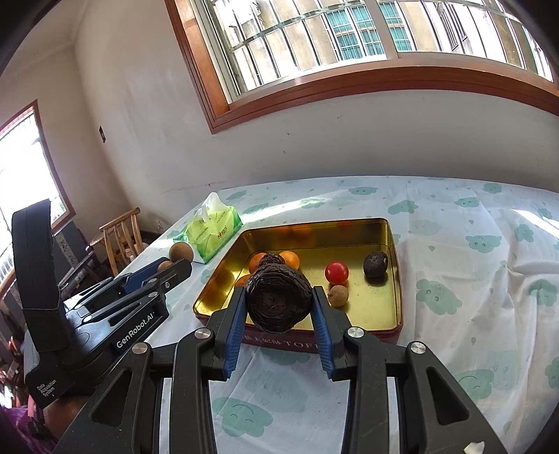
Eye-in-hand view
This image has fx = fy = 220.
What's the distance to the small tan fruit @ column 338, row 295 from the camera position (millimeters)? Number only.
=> 234
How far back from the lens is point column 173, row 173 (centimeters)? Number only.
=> 122.6
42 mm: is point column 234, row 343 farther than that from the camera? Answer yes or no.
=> yes
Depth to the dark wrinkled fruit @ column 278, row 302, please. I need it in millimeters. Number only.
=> 110
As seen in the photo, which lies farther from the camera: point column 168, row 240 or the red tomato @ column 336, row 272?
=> point column 168, row 240
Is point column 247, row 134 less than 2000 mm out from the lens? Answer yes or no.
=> yes
